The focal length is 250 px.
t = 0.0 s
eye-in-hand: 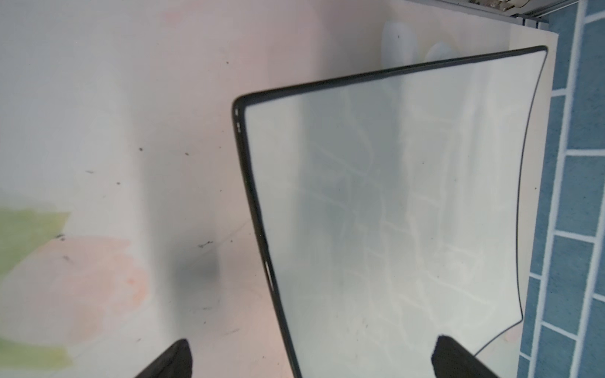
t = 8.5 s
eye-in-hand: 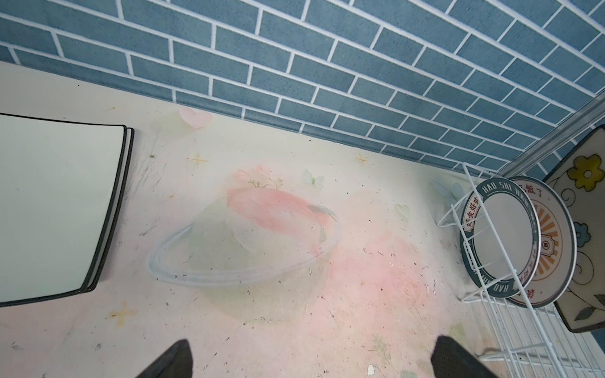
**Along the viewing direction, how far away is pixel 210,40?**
0.411 m

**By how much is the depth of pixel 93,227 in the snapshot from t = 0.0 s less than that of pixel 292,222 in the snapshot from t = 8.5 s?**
0.289 m

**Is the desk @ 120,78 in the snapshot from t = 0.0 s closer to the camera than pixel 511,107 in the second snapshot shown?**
yes

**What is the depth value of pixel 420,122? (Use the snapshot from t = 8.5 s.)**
0.569 m

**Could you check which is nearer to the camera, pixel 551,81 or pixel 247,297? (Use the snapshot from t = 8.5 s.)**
pixel 247,297

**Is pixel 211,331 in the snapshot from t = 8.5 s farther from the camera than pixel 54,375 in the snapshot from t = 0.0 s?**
yes

